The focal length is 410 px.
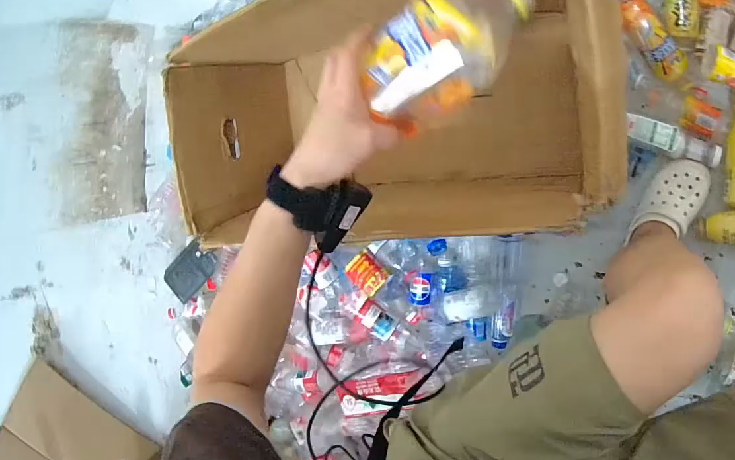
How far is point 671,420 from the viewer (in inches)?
11.98

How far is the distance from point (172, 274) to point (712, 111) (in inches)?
52.04

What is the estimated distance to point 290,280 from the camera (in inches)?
13.68

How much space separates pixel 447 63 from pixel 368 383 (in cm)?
77.6

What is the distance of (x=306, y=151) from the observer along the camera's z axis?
13.19 inches

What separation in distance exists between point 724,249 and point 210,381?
0.76 meters

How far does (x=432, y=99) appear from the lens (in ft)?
1.13

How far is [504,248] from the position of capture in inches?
30.06

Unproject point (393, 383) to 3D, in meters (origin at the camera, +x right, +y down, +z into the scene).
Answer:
(0.050, 0.359, 0.910)

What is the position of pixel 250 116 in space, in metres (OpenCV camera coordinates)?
(-0.237, -0.219, 0.753)

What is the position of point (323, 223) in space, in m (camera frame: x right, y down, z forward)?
(-0.040, -0.006, 0.367)

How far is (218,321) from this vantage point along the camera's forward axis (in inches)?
12.28

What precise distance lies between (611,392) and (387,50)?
35.9 cm

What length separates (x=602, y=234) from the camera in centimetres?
66.5

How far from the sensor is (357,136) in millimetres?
334

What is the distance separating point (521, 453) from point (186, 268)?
3.365 feet

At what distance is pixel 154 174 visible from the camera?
3.849 ft
